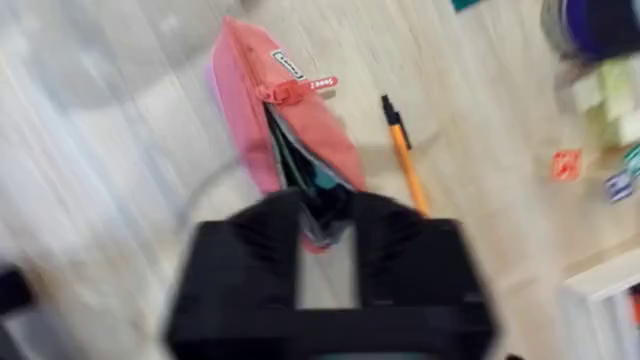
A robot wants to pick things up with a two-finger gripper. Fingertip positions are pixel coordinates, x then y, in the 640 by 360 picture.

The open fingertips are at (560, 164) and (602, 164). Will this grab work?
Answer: No

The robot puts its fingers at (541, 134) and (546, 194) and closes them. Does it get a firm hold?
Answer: Yes

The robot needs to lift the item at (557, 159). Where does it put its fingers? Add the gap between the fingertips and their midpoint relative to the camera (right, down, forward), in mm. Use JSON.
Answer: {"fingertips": [[536, 186], [566, 141]], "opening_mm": 60, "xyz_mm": [254, -12, 410]}

